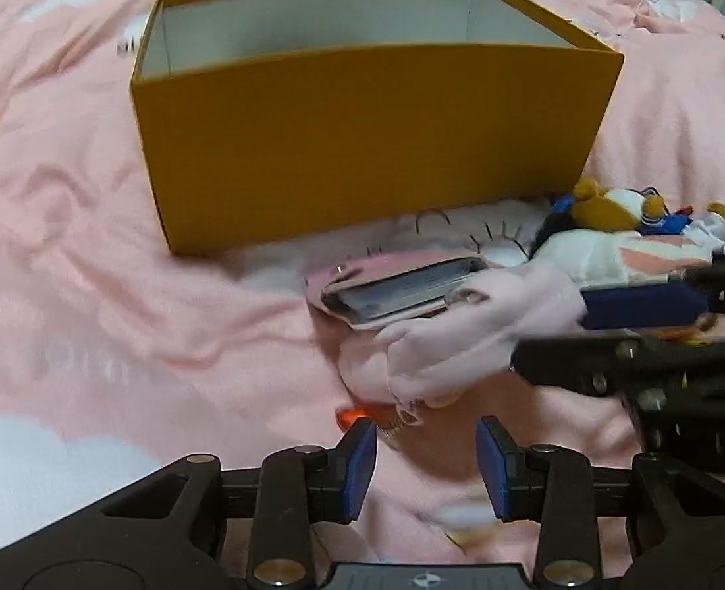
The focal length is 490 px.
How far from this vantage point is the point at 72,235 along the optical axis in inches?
11.17

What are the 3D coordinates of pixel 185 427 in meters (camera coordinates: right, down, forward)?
(-0.070, 0.050, 0.179)

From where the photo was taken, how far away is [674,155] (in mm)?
299

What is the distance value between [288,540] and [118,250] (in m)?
0.258

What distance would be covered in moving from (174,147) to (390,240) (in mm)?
151

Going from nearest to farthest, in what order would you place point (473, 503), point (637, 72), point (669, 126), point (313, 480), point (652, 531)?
1. point (652, 531)
2. point (313, 480)
3. point (473, 503)
4. point (669, 126)
5. point (637, 72)

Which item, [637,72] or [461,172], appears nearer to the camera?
[461,172]

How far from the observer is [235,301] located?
0.263m

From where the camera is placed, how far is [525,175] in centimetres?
31.7

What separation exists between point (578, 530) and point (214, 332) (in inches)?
8.67

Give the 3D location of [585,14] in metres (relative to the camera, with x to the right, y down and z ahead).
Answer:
(0.322, -0.432, 0.603)

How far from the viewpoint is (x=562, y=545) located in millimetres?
63

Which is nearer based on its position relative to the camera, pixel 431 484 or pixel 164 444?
pixel 164 444

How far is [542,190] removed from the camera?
13.18 inches

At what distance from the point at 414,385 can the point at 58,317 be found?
0.161 metres

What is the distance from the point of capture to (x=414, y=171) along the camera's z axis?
11.40 inches

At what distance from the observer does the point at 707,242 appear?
233mm

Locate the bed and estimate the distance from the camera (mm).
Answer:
(62, 281), 248 mm

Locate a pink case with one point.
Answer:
[404, 287]
